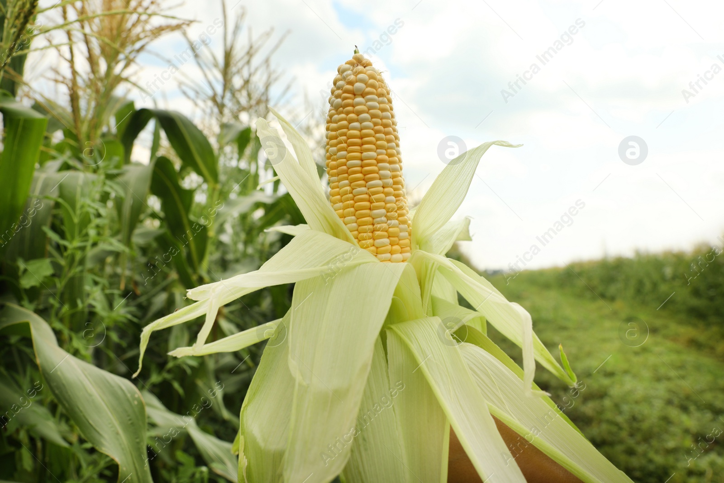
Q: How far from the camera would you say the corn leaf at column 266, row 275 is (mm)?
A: about 315 mm
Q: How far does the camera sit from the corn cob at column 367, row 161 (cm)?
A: about 36.7 cm
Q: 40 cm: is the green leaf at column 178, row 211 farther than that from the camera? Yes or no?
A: yes
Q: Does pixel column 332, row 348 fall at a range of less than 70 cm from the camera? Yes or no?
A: yes
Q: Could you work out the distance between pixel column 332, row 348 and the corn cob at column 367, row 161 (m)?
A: about 0.149 m
